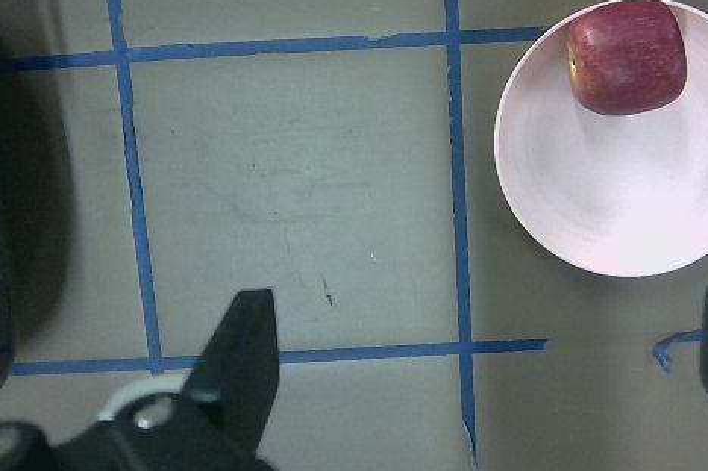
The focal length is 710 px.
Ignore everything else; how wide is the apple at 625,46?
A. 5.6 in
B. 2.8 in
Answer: B
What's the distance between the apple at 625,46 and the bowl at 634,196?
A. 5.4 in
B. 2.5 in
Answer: A
